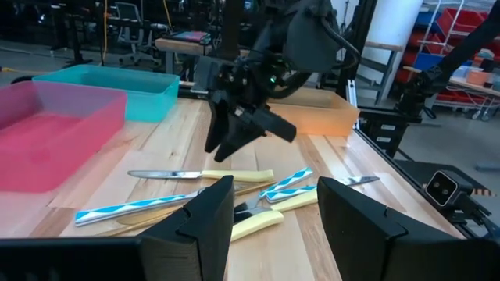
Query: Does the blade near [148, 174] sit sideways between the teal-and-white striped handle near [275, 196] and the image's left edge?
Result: yes
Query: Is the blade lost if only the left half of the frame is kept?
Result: no
